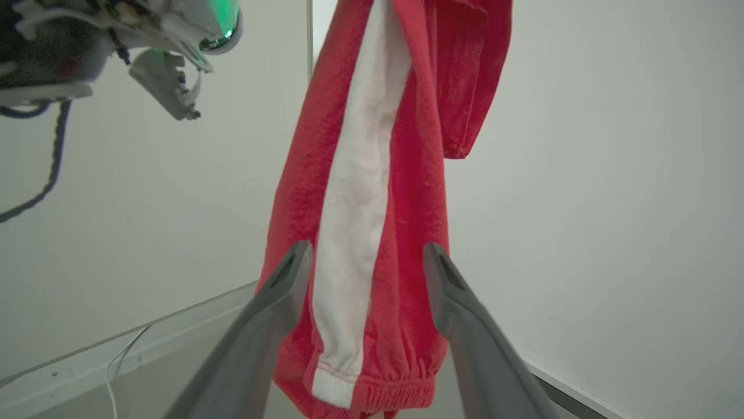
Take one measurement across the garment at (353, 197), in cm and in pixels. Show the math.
True size ≈ 7.7 cm
Opposite edges: (279, 182), (446, 216)
Apparent size = √((446 - 279)² + (216 - 182)²) = 170 px
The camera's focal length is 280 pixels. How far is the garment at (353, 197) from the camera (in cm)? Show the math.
Depth = focal length · true size / apparent size = 280 · 7.7 / 170 = 12.7 cm
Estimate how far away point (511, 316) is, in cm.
67.0
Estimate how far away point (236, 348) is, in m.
0.065
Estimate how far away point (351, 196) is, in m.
0.122
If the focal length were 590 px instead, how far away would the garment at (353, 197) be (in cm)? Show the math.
Depth = focal length · true size / apparent size = 590 · 7.7 / 170 = 26.7 cm
